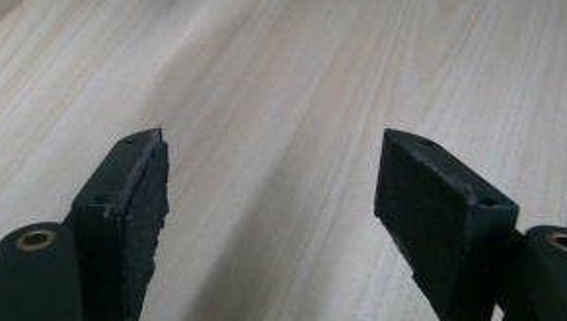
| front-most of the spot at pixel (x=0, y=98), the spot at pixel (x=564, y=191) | the spot at pixel (x=0, y=98) |
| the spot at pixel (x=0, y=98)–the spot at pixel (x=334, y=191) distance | 14 centimeters |
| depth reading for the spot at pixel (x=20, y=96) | 16 centimeters |
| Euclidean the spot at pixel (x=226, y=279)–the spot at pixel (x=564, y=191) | 14 centimeters |
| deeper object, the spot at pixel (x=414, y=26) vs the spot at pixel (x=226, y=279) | the spot at pixel (x=414, y=26) |
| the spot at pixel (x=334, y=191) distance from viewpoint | 17 centimeters |
